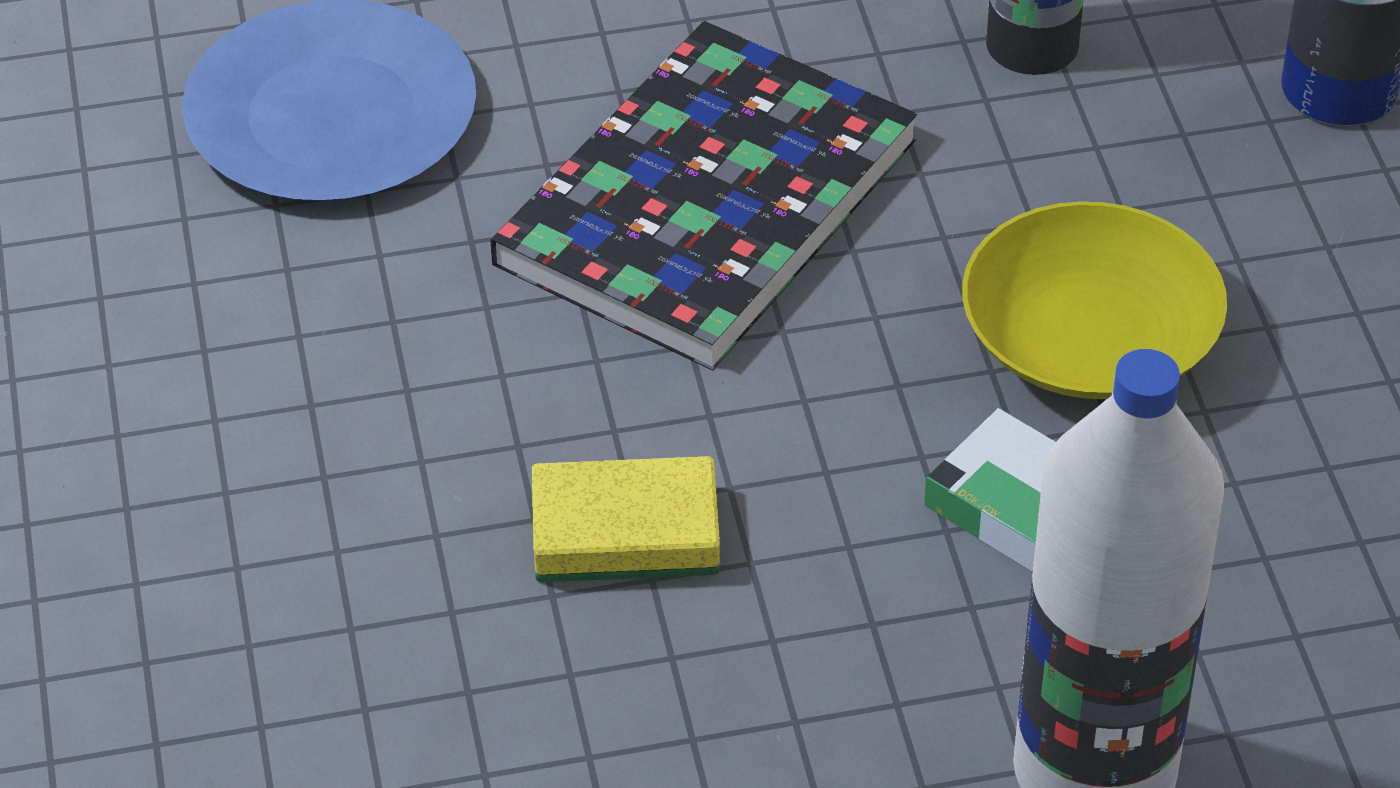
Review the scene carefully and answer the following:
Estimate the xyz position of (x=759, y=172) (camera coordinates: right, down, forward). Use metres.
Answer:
(0.037, -0.136, 2.124)

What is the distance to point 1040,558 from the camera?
1707 millimetres

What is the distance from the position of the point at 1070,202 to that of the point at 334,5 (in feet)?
1.656

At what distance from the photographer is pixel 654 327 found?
2.054m

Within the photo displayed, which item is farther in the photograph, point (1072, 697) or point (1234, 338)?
point (1234, 338)

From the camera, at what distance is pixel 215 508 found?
77.79 inches

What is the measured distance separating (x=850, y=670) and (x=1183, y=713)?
203 mm

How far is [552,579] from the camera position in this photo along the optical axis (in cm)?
193.5

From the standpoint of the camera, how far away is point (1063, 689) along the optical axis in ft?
5.731

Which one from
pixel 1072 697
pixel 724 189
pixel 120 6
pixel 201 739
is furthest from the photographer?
pixel 120 6

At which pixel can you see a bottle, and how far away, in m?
(1118, 589), 1.673 m

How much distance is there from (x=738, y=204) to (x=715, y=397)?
14.0 cm

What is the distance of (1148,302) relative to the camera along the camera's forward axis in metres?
2.073

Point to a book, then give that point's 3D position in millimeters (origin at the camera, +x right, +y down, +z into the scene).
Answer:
[705,193], at (3, -123, 2112)

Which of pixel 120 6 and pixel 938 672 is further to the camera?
pixel 120 6

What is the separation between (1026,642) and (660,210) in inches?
17.74

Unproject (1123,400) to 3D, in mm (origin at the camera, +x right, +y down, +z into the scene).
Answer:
(199, 3, 1621)

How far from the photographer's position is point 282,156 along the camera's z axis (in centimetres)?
216.4

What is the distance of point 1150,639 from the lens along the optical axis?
5.588 feet
